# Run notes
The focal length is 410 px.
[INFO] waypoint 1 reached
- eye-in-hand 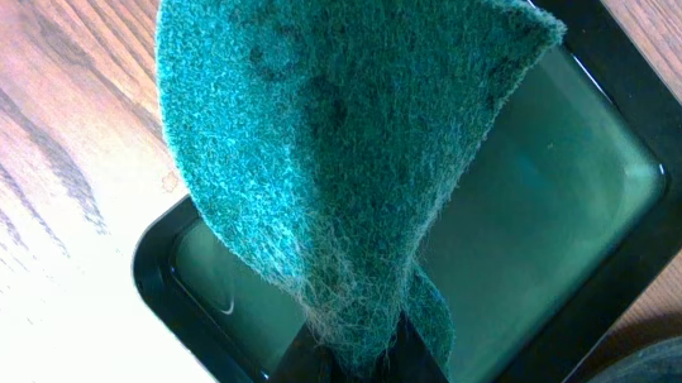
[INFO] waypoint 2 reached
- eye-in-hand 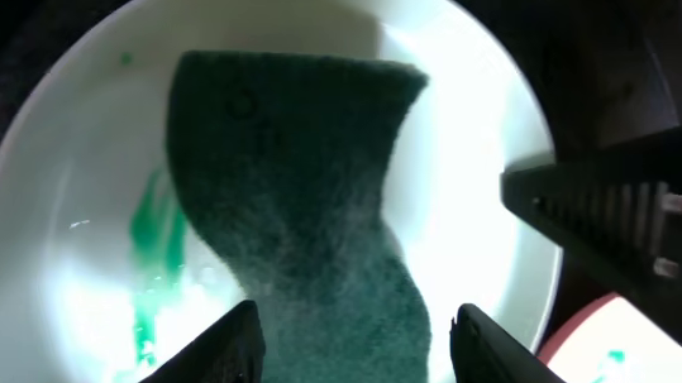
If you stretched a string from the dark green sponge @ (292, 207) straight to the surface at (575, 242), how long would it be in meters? 0.100 m
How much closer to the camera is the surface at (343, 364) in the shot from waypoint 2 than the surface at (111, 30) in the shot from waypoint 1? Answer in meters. 0.056 m
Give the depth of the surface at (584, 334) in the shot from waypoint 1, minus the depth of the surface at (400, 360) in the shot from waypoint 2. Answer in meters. 0.042 m
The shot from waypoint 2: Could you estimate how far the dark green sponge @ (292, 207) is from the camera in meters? 0.146 m
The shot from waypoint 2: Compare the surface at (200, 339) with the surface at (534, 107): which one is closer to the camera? The surface at (200, 339)
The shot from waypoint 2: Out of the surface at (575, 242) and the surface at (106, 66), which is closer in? The surface at (106, 66)
